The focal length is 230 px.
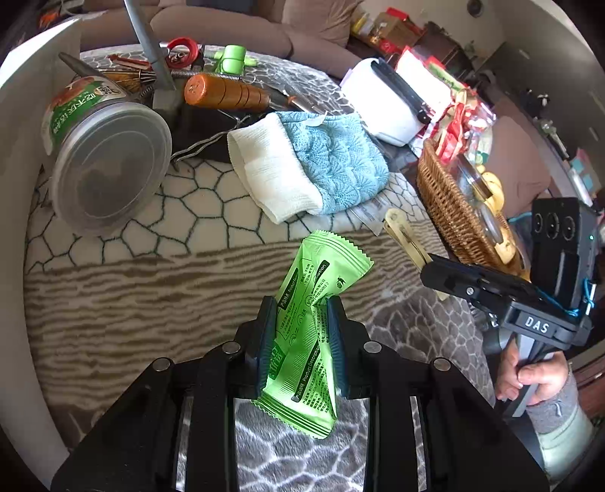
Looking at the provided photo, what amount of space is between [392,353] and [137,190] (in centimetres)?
16.9

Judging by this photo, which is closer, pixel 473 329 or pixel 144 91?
pixel 144 91

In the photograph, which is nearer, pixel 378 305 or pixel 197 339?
pixel 197 339

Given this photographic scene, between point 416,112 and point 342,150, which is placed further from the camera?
point 416,112

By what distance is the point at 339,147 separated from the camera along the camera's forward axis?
25.7 centimetres

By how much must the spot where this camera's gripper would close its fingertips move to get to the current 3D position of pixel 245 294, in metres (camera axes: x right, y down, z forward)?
(-0.036, -0.001, 0.020)

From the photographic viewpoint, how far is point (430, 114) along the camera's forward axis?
0.37m

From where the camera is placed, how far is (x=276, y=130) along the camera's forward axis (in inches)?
7.59

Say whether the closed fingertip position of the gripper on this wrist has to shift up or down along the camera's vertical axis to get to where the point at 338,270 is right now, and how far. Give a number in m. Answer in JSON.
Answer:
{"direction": "up", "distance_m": 0.021}

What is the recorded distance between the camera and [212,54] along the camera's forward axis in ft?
1.00

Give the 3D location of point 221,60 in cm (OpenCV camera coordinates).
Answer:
(-7.6, -17.7, 16.4)

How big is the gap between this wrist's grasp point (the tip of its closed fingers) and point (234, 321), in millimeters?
45

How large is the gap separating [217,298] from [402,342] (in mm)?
167

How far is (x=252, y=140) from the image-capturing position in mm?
187

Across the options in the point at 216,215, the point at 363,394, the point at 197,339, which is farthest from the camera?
the point at 216,215

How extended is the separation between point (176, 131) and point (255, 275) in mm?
141

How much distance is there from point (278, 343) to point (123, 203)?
0.13m

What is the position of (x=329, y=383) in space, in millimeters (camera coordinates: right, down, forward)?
(14, 69, 100)

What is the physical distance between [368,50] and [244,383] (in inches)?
68.47

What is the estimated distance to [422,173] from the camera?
35.2cm

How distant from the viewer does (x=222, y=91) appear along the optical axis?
0.15 meters

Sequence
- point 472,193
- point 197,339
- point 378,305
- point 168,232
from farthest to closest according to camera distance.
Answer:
point 472,193
point 378,305
point 168,232
point 197,339

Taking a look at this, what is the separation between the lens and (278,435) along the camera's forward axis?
0.11 meters

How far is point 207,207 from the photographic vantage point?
16.9 centimetres

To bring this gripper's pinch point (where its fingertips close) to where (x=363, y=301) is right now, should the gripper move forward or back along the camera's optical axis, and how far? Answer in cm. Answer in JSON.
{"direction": "forward", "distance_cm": 6.3}

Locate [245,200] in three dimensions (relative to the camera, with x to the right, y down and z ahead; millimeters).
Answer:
(-46, -37, 190)

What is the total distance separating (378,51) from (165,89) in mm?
1551
